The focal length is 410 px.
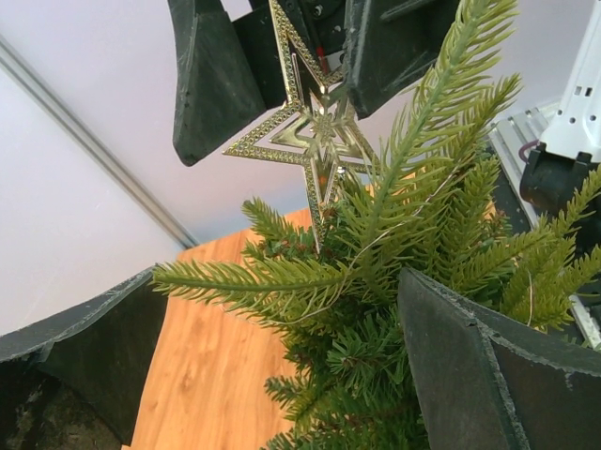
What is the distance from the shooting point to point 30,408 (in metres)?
0.07

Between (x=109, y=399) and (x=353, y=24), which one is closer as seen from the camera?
(x=109, y=399)

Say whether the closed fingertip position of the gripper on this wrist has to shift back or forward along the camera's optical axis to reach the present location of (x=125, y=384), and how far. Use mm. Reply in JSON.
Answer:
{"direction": "back", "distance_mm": 40}

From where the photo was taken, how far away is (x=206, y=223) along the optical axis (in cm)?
100.0

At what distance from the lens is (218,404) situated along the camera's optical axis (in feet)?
2.07

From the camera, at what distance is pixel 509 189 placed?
26.02 inches

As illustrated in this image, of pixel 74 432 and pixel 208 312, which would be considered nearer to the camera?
pixel 74 432

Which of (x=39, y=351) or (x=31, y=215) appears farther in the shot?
(x=31, y=215)

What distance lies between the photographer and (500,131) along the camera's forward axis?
0.76 m

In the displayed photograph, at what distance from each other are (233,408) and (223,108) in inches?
21.38

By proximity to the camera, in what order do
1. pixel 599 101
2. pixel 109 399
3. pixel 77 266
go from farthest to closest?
pixel 77 266 > pixel 599 101 > pixel 109 399

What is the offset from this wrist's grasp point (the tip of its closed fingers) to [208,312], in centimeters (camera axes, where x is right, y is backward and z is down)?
(-17.5, -64.8, 15.5)

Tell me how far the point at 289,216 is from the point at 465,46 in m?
0.80

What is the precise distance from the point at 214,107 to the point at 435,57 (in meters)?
0.10

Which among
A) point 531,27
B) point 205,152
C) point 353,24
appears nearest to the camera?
point 353,24

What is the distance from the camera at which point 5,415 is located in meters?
0.06

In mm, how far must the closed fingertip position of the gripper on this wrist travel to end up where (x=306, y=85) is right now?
72

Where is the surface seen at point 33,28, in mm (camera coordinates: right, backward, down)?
(-478, -704, -352)

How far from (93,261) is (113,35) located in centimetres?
42.3

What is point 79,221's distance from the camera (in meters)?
0.78

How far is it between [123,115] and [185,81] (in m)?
0.72

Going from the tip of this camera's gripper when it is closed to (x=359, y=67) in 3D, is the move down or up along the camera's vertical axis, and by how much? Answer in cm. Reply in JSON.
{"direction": "up", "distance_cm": 6.7}

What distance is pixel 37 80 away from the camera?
76.5 cm

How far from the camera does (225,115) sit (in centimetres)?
19.4

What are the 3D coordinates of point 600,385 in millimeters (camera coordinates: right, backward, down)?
(42, -57, 22)

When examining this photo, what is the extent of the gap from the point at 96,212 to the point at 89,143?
14.7cm

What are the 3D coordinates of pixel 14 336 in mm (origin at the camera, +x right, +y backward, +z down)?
(-60, -82, 23)
